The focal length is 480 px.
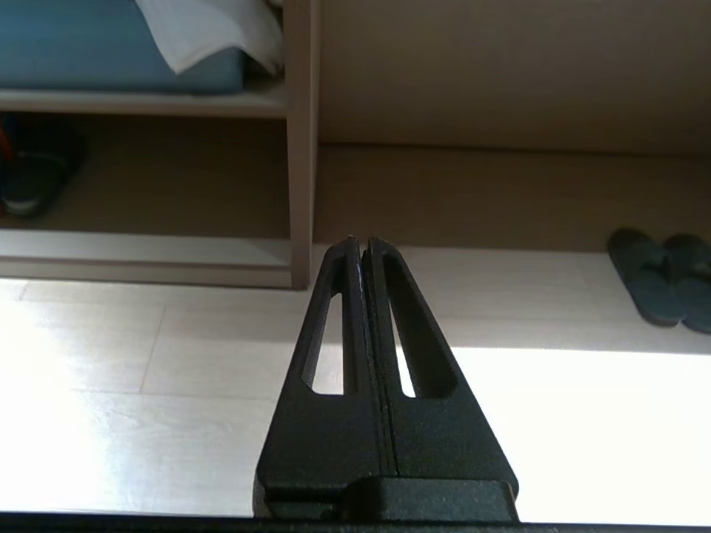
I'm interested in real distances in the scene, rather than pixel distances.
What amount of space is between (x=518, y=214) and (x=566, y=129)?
12.33 inches

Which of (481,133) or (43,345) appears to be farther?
(481,133)

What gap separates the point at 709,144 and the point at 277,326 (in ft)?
4.131

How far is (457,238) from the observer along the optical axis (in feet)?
3.721

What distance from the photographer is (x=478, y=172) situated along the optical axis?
4.236ft

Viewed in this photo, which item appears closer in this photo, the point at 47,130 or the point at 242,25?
the point at 242,25

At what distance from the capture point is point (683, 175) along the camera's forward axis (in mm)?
1335

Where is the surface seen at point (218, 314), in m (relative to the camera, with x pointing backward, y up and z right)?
(-0.954, -0.095, -0.275)

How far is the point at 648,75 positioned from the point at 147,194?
121.7cm

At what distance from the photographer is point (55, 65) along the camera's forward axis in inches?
25.69

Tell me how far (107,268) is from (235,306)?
0.885ft

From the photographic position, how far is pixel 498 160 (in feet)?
4.359

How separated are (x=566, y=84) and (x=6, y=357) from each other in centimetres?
137.9

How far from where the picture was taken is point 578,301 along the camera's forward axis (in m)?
1.038

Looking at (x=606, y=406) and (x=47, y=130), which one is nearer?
(x=606, y=406)

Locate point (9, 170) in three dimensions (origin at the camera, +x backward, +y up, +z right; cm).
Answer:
(-96.9, 20.5, -73.6)

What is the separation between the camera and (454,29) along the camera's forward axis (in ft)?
3.666

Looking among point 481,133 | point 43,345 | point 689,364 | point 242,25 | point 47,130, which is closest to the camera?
point 242,25

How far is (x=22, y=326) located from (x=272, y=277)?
0.502 metres

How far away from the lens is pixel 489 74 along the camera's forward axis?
120.1 cm

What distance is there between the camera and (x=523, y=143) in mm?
1348

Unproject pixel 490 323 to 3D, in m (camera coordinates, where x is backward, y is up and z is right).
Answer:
(-0.987, -0.114, 0.269)

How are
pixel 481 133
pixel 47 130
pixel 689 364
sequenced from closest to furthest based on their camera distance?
1. pixel 689 364
2. pixel 47 130
3. pixel 481 133
